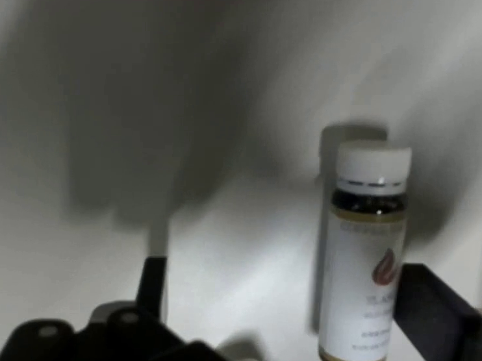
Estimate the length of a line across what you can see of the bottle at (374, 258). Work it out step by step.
True span ~ 2.4 cm
Opposite edges: (326, 254), (402, 261)
Apparent span = sqrt((402 - 326)**2 + (261 - 254)**2) = 76 px
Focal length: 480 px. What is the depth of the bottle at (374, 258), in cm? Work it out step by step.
Distance = focal length * true span / apparent span = 480 * 2.4 / 76 = 15.2 cm
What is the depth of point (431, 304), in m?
0.138
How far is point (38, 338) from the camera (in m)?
0.107
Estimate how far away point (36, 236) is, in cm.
17.0
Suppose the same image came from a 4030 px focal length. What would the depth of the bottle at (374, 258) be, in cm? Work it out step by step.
Distance = focal length * true span / apparent span = 4030 * 2.4 / 76 = 127.3 cm
